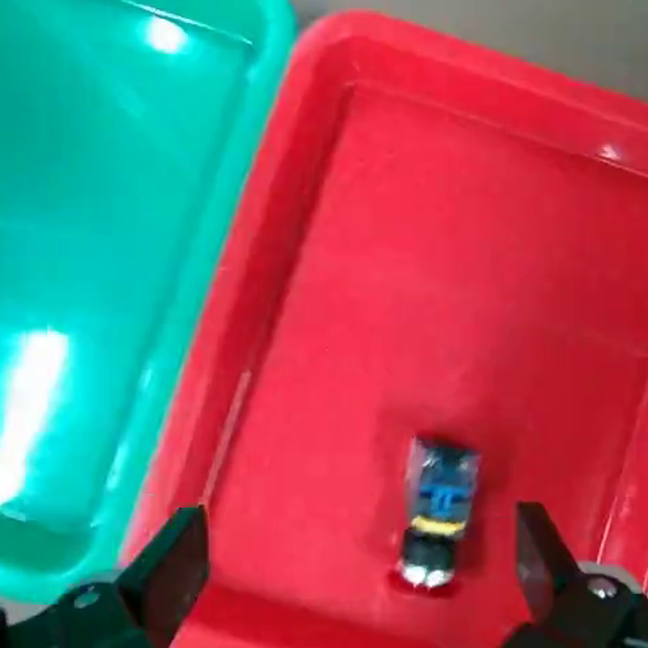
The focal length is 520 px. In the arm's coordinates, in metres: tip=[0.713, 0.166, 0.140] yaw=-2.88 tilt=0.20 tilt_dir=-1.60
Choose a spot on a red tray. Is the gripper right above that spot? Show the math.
Red tray: pixel (488, 249)
Where the gripper would land: (365, 446)
Error right in the picture ~ 0.069 m
Error up in the picture ~ 0.108 m
Picture right, in the arm's axes = (cos(yaw), sin(yaw)) = (cos(-2.88), sin(-2.88)) = (-0.966, -0.259)
Picture up, in the arm's axes = (-sin(yaw), cos(yaw)) = (0.259, -0.966)
Move = error right * picture right + error up * picture up = 0.069 * (-0.966, -0.259) + 0.108 * (0.259, -0.966) = (-0.039, -0.122) m
Target = tip + move = (0.713, 0.166) + (-0.039, -0.122) = (0.674, 0.044) m
Length of the move = sqrt((-0.039)**2 + (-0.122)**2) = 0.128 m
Lined up (within 0.02 m)? 0.128 >= 0.02, so no
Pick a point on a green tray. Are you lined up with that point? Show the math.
Green tray: pixel (112, 114)
Where the gripper would land: (365, 446)
Error right in the picture ~ -0.139 m
Error up in the picture ~ 0.183 m
Picture right, in the arm's axes = (cos(yaw), sin(yaw)) = (cos(-2.88), sin(-2.88)) = (-0.966, -0.259)
Picture up, in the arm's axes = (-sin(yaw), cos(yaw)) = (0.259, -0.966)
Move = error right * picture right + error up * picture up = -0.139 * (-0.966, -0.259) + 0.183 * (0.259, -0.966) = (0.182, -0.141) m
Target = tip + move = (0.713, 0.166) + (0.182, -0.141) = (0.895, 0.025) m
Length of the move = sqrt(0.182**2 + (-0.141)**2) = 0.230 m
Lined up (within 0.02 m)? 0.230 >= 0.02, so no
